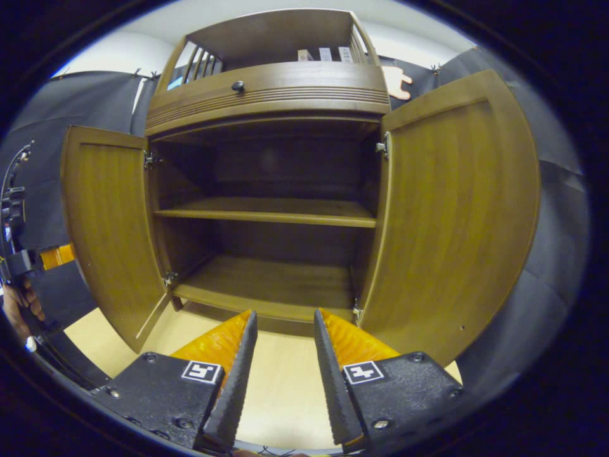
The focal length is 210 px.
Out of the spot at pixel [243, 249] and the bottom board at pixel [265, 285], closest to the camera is the bottom board at pixel [265, 285].
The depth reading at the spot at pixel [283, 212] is 41.0 centimeters.
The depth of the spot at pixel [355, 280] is 56.8 centimeters.
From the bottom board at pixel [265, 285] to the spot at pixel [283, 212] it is 31.3 centimeters.
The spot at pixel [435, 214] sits 19.9 centimeters from the camera.
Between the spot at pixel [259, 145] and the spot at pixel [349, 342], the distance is 64.0 centimeters.
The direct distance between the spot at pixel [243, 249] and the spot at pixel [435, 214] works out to 70.3 centimeters.
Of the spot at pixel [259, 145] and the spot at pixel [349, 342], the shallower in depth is the spot at pixel [349, 342].
